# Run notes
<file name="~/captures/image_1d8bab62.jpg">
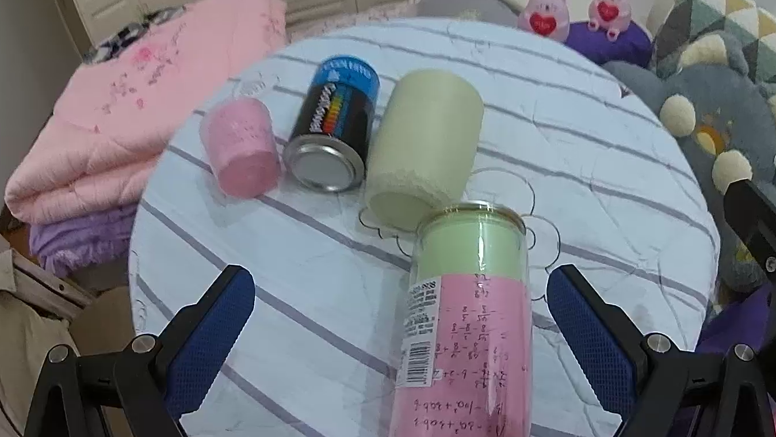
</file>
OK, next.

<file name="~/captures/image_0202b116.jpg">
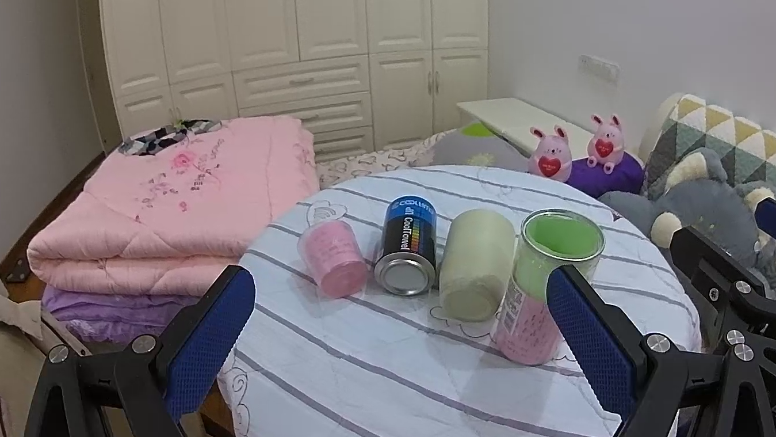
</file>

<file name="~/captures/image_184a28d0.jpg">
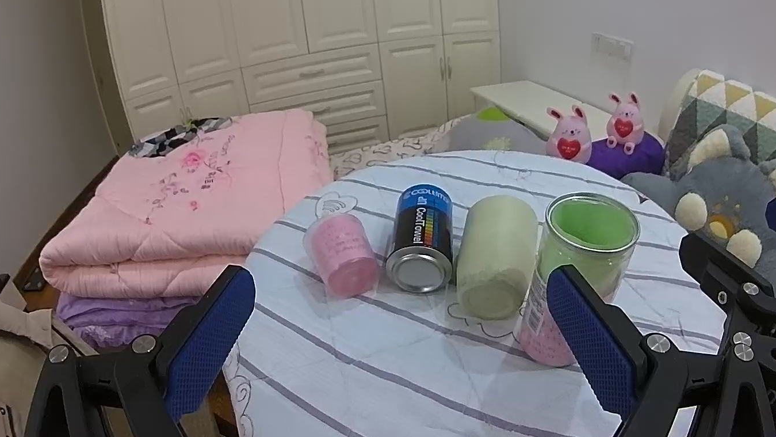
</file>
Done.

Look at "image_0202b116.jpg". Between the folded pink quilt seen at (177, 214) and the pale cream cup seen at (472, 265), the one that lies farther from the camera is the folded pink quilt.
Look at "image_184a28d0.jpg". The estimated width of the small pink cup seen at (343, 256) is 6.0 centimeters.
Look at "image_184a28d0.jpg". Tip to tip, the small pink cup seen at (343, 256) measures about 8.7 centimeters.
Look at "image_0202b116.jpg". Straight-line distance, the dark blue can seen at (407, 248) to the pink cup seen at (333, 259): 7.6 centimeters.
